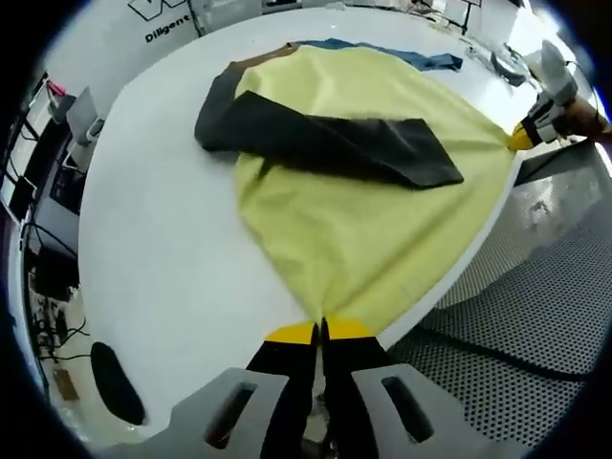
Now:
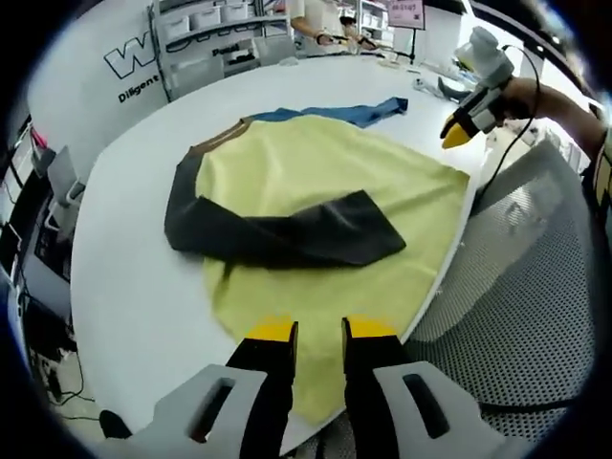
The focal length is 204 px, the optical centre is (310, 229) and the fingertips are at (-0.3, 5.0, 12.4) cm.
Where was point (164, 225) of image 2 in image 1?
[196, 128]
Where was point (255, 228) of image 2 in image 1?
[314, 121]
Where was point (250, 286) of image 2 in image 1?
[288, 188]
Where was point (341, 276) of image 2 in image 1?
[393, 195]
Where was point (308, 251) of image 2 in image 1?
[369, 157]
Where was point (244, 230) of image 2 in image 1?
[295, 124]
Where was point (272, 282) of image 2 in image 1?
[314, 187]
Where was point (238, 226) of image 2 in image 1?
[291, 119]
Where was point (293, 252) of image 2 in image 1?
[351, 155]
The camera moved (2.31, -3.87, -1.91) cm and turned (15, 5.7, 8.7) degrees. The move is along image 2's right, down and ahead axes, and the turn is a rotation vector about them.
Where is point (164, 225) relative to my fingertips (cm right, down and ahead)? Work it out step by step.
In image 1: (196, 128)
Lens distortion: too large to triangulate
Depth by eye ≈ 20.9 cm
Right of the camera ≈ -18.5 cm
Down from the camera ≈ -0.5 cm
Offset = (right, down, depth) - fingertips = (-18.5, -0.5, 20.9) - (-0.3, 5.0, 12.4) = (-18.2, -5.5, 8.5) cm
Would closing now pinch that exact spot? no
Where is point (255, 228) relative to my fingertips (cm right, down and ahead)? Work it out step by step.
In image 1: (314, 121)
Lens distortion: too large to triangulate
Depth by eye ≈ 17.4 cm
Right of the camera = (x - centre x) × depth / focal length = (255 - 310) × 17.4 / 204 = -4.7 cm
Down from the camera = (y - centre y) × depth / focal length = (228 - 229) × 17.4 / 204 = -0.1 cm
Offset = (right, down, depth) - fingertips = (-4.7, -0.1, 17.4) - (-0.3, 5.0, 12.4) = (-4.4, -5.1, 5.0) cm
Would closing now pinch that exact spot? no
